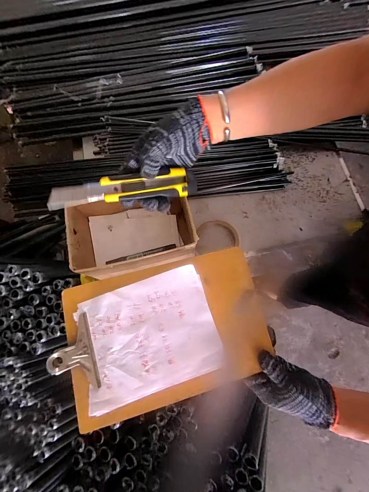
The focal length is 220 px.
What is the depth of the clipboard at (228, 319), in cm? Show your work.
Edge pixels: (71, 373), (265, 319)
Physical span across the line of sight ≈ 29.9 cm
Apparent span = √((265 - 71)² + (373 - 319)²) = 201 px
Depth = focal length · physical span / apparent span = 220 · 29.9 / 201 = 32.7 cm
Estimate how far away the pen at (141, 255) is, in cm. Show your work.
Edge pixels: (105, 264), (176, 245)
Physical span across the line of sight ≈ 14.5 cm
Apparent span = √((176 - 105)² + (264 - 245)²) = 73 px
Depth = focal length · physical span / apparent span = 220 · 14.5 / 73 = 43.7 cm
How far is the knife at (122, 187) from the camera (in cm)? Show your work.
Edge pixels: (49, 195), (196, 181)
Physical span across the line of sight ≈ 20.0 cm
Apparent span = √((196 - 49)² + (195 - 181)²) = 148 px
Depth = focal length · physical span / apparent span = 220 · 20.0 / 148 = 29.7 cm
